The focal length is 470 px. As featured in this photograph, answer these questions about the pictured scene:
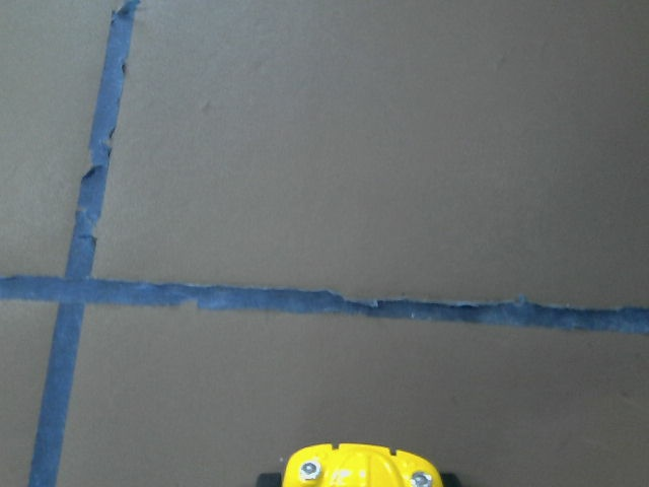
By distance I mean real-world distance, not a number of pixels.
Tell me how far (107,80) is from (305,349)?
0.143 m

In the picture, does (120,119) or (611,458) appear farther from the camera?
(120,119)

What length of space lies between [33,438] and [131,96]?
0.139m

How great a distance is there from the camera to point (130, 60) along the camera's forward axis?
0.676ft

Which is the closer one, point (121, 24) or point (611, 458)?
point (611, 458)

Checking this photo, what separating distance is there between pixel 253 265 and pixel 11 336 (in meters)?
0.095

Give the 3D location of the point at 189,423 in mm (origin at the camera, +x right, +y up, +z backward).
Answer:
(-49, -64, -169)

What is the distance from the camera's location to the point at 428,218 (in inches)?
7.30

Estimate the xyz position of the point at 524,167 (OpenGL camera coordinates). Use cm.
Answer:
(8.0, 3.1, -18.9)

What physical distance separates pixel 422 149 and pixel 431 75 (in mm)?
34

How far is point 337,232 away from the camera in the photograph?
0.185 meters

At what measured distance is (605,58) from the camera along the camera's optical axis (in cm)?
20.0

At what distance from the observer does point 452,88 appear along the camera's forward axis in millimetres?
199

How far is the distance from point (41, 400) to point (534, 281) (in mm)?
189

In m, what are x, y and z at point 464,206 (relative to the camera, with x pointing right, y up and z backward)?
(0.055, 0.016, -0.186)

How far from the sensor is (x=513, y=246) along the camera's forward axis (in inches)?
7.16

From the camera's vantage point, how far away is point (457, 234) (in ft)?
0.602

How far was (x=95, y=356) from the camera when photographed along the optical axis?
0.576ft

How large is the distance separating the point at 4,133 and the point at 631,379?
0.266 meters

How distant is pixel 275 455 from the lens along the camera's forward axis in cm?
16.6

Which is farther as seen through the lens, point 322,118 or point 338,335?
point 322,118
